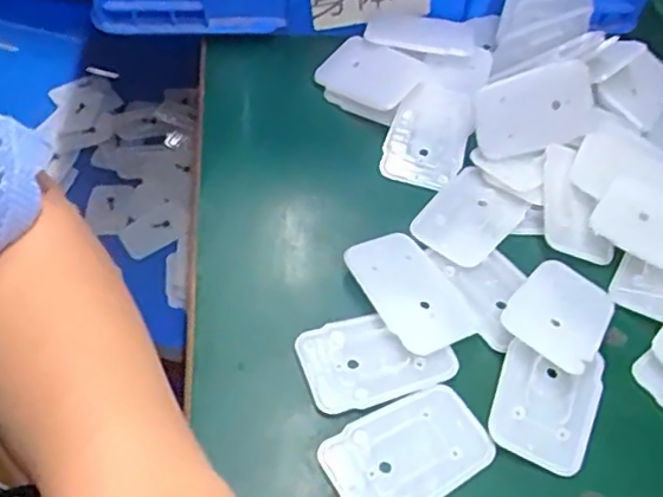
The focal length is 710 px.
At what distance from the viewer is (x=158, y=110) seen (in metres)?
0.81

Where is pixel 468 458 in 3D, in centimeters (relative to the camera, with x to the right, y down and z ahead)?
(5.8, 8.9, 29.8)

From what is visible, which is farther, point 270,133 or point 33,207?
point 270,133

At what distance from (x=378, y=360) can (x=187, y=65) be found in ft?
1.89

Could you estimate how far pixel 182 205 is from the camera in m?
0.75

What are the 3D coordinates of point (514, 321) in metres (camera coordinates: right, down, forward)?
(0.086, 0.034, 0.331)

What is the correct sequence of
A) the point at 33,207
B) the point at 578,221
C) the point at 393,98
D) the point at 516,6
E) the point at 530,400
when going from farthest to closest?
1. the point at 516,6
2. the point at 393,98
3. the point at 578,221
4. the point at 530,400
5. the point at 33,207

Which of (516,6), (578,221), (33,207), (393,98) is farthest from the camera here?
(516,6)

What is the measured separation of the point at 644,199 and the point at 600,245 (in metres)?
0.04

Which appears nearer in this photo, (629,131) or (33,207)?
(33,207)

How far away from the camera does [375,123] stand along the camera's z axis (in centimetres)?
43.2

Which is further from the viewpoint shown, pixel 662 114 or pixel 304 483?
pixel 662 114

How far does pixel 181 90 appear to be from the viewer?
32.67 inches

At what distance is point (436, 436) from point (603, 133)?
0.21 m

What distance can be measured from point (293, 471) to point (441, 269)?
12.7cm

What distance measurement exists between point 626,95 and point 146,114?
1.805 ft

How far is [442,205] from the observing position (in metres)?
0.39

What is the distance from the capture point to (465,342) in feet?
1.09

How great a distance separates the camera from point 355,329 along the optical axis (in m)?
0.33

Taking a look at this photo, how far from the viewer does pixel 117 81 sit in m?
0.88

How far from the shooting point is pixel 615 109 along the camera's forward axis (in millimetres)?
441

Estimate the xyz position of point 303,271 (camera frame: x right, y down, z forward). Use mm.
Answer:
(-18, 15, 466)

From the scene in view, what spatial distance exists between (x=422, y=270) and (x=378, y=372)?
2.45 inches
